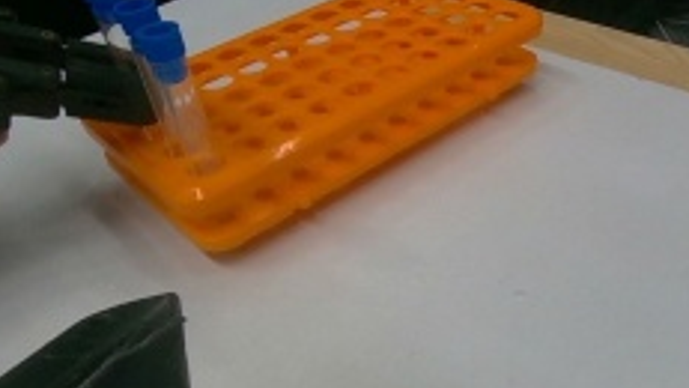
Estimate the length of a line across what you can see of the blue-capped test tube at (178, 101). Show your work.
Actual span ≈ 6.3 cm
Edge pixels: (153, 25), (202, 172)
Apparent span = √((202 - 153)² + (172 - 25)²) = 155 px
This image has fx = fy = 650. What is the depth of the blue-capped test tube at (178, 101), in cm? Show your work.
Distance from the camera = focal length · actual span / apparent span = 650 · 6.3 / 155 = 26.4 cm
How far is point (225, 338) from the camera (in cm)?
28.1
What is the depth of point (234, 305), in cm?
29.4
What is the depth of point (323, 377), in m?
0.263
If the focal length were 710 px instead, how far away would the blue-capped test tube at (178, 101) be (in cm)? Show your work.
Distance from the camera = focal length · actual span / apparent span = 710 · 6.3 / 155 = 28.9 cm
